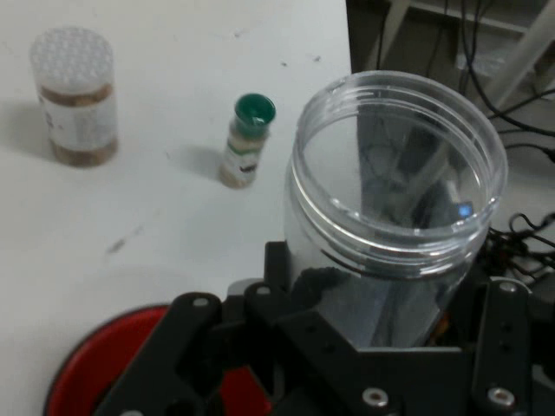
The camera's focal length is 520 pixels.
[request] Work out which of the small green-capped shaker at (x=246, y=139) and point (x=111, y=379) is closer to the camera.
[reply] point (x=111, y=379)
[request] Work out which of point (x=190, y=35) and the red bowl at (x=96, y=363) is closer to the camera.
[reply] red bowl at (x=96, y=363)
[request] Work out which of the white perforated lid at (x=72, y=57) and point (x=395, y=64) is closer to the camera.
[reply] white perforated lid at (x=72, y=57)
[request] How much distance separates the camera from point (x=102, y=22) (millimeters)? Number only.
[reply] 615
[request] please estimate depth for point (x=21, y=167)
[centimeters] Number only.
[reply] 49.7
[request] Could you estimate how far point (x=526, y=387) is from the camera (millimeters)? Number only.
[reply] 98
